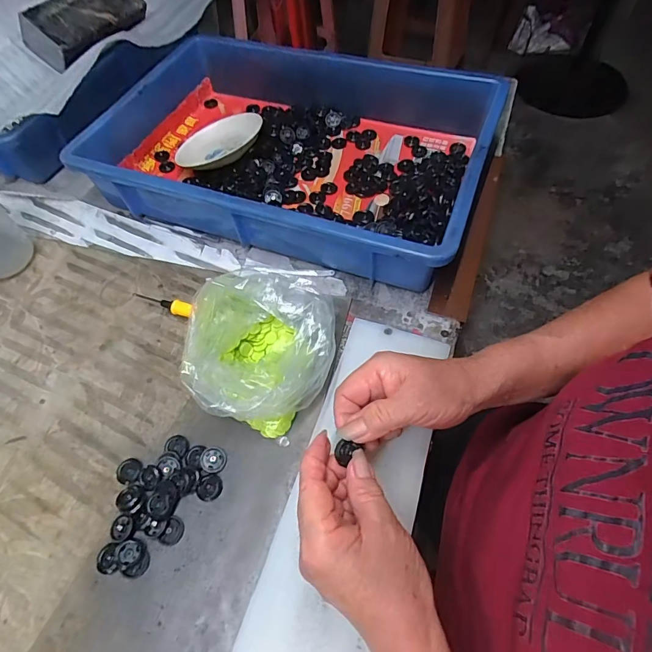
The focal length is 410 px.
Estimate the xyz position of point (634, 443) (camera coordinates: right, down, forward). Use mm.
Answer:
(148, 56, 195)

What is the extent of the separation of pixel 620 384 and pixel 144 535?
334mm

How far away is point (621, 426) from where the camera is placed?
0.205m

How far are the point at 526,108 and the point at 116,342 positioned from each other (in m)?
1.630

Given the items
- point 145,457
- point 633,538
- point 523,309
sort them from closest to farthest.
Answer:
point 633,538, point 145,457, point 523,309

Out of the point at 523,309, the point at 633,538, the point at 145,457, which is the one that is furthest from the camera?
the point at 523,309

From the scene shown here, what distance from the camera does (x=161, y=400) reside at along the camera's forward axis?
369mm

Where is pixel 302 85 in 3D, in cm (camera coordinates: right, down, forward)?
(-3.2, -33.1, 55.9)

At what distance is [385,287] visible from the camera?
418mm

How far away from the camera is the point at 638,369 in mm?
215

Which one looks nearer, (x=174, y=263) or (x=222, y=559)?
(x=222, y=559)

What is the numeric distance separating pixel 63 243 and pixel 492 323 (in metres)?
0.983

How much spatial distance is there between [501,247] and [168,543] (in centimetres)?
116.0

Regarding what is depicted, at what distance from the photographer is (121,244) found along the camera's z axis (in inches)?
18.43

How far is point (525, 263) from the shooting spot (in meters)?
1.169

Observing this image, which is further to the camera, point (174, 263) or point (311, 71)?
point (311, 71)

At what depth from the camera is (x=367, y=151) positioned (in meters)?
0.514

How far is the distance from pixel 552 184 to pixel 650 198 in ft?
0.925

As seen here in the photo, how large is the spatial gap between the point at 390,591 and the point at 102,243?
45.1 centimetres

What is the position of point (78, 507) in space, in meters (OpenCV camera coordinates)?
(-0.198, 0.145, 0.325)

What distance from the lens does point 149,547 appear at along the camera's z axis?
30.5cm

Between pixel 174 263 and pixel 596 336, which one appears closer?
pixel 596 336

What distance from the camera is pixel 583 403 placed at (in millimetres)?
236
